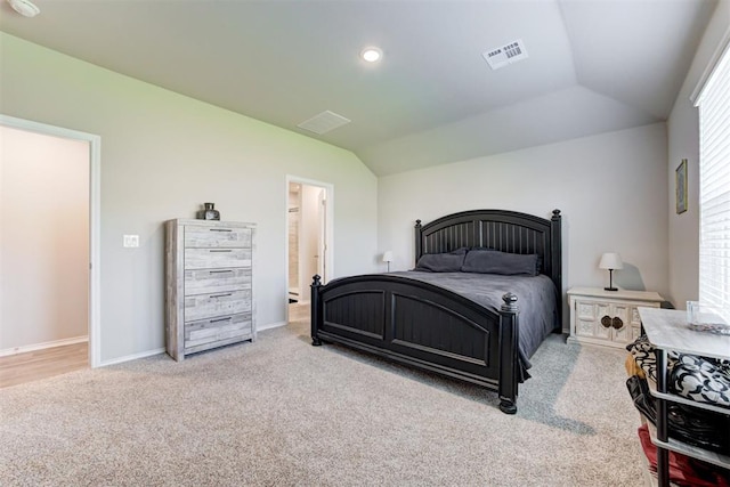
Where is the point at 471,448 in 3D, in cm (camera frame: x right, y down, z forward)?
(57, 111, 172)

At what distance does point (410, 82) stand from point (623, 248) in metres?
3.03

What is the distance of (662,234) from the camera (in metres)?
3.43

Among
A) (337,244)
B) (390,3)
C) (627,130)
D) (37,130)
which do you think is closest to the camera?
(390,3)

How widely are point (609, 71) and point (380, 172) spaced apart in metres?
3.55

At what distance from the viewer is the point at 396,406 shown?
217 cm

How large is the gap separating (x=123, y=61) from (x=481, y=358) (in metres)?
3.88

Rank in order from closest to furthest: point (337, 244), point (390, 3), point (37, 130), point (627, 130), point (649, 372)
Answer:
point (649, 372) < point (390, 3) < point (37, 130) < point (627, 130) < point (337, 244)

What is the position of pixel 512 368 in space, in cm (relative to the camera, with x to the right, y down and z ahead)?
(97, 82, 209)

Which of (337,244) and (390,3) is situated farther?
(337,244)

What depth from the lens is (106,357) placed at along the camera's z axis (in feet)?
9.69

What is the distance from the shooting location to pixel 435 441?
1.78 meters

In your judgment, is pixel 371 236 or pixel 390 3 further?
pixel 371 236

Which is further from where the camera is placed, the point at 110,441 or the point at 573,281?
the point at 573,281

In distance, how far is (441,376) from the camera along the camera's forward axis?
8.66ft

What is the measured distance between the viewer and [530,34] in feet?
7.86

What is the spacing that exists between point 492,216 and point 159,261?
4175mm

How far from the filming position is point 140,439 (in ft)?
5.96

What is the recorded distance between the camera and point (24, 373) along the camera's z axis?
9.13 feet

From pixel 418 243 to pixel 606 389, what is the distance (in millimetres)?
3252

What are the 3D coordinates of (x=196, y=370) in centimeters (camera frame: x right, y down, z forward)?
(-149, 112, 283)

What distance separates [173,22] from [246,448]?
114 inches

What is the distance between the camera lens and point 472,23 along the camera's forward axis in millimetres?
2281
